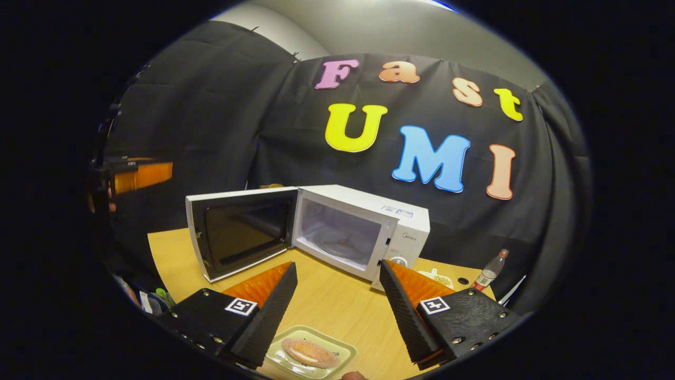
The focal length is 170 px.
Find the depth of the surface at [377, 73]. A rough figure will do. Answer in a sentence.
The distance between the lens and the surface at [377, 73] is 0.75 m.
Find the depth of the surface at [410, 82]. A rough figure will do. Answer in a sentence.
The distance between the lens and the surface at [410, 82] is 0.68 m.
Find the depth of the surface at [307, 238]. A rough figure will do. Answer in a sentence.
The distance between the lens and the surface at [307, 238] is 0.55 m.
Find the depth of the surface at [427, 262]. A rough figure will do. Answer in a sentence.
The distance between the lens and the surface at [427, 262] is 0.55 m.
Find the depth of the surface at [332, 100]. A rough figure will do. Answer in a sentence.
The distance between the lens and the surface at [332, 100] is 0.87 m.
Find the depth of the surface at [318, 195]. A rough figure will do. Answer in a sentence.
The distance between the lens and the surface at [318, 195] is 0.47 m.
